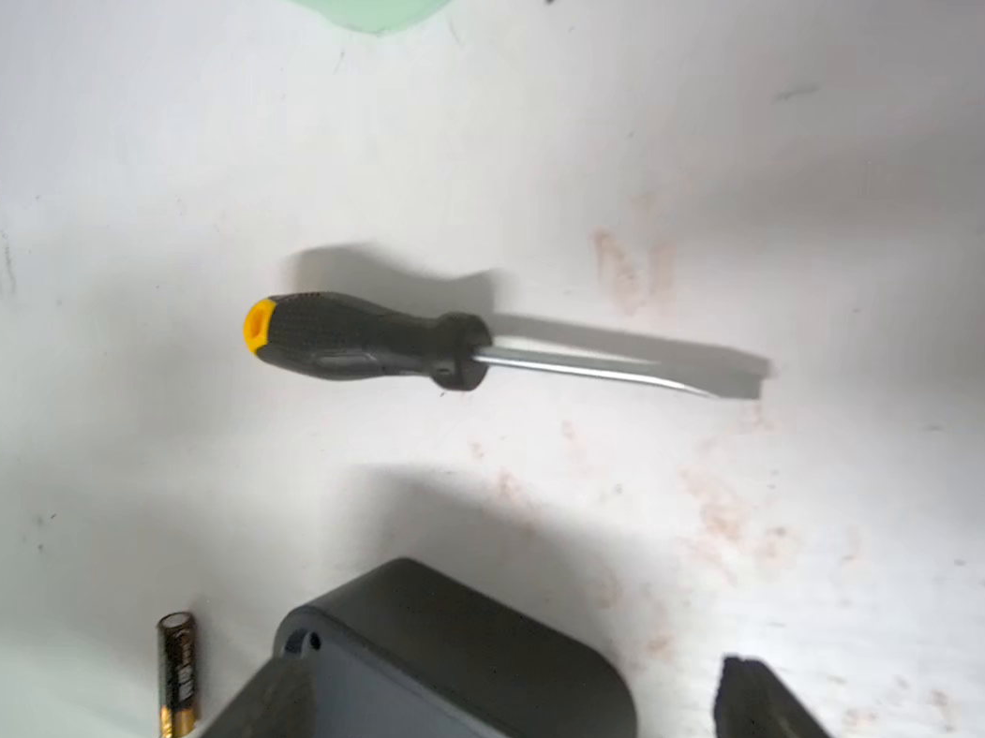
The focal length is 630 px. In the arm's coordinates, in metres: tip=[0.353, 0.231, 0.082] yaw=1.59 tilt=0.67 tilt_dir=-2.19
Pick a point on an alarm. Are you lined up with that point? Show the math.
Alarm: pixel (453, 651)
Going straight down, the gripper lands at: (673, 524)
Error right in the picture ≈ -0.051 m
Error up in the picture ≈ -0.035 m
Picture right, in the arm's axes = (cos(yaw), sin(yaw)) = (cos(1.59), sin(1.59)) = (-0.019, 1.000)
Picture up, in the arm's axes = (-sin(yaw), cos(yaw)) = (-1.000, -0.019)
Move = error right × picture right + error up × picture up = -0.051 × (-0.019, 1.000) + (-0.035) × (-1.000, -0.019) = (0.036, -0.050) m
Goal = tip + move = (0.353, 0.231) + (0.036, -0.050) = (0.389, 0.181) m
Length of the move = √(0.036² + (-0.050)²) = 0.062 m
Lined up (within 0.02 m)? 0.062 ≥ 0.02, so no
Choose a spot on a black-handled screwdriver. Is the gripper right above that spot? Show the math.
Black-handled screwdriver: pixel (354, 339)
Going straight down, the gripper lands at: (673, 524)
Error right in the picture ≈ -0.086 m
Error up in the picture ≈ 0.042 m
Picture right, in the arm's axes = (cos(yaw), sin(yaw)) = (cos(1.59), sin(1.59)) = (-0.019, 1.000)
Picture up, in the arm's axes = (-sin(yaw), cos(yaw)) = (-1.000, -0.019)
Move = error right × picture right + error up × picture up = -0.086 × (-0.019, 1.000) + 0.042 × (-1.000, -0.019) = (-0.040, -0.087) m
Goal = tip + move = (0.353, 0.231) + (-0.040, -0.087) = (0.313, 0.144) m
Length of the move = √((-0.040)² + (-0.087)²) = 0.096 m
Lined up (within 0.02 m)? 0.096 ≥ 0.02, so no
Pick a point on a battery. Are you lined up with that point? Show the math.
Battery: pixel (178, 675)
Going straight down, the gripper lands at: (673, 524)
Error right in the picture ≈ -0.210 m
Error up in the picture ≈ -0.101 m
Picture right, in the arm's axes = (cos(yaw), sin(yaw)) = (cos(1.59), sin(1.59)) = (-0.019, 1.000)
Picture up, in the arm's axes = (-sin(yaw), cos(yaw)) = (-1.000, -0.019)
Move = error right × picture right + error up × picture up = -0.210 × (-0.019, 1.000) + (-0.101) × (-1.000, -0.019) = (0.105, -0.208) m
Goal = tip + move = (0.353, 0.231) + (0.105, -0.208) = (0.458, 0.023) m
Length of the move = √(0.105² + (-0.208)²) = 0.233 m
Lined up (within 0.02 m)? 0.233 ≥ 0.02, so no
